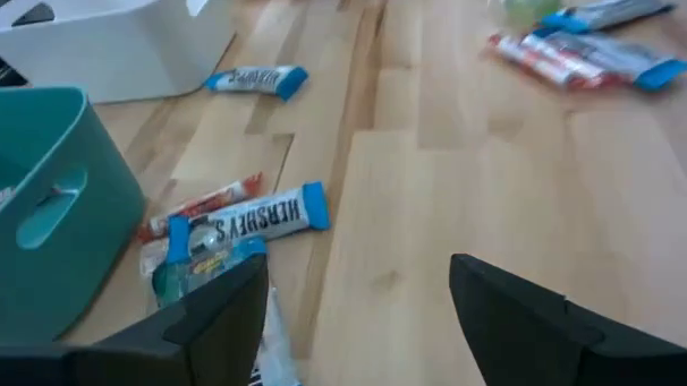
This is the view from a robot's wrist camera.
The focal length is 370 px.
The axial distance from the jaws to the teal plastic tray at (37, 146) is 0.158 m.
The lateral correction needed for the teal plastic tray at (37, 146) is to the left.
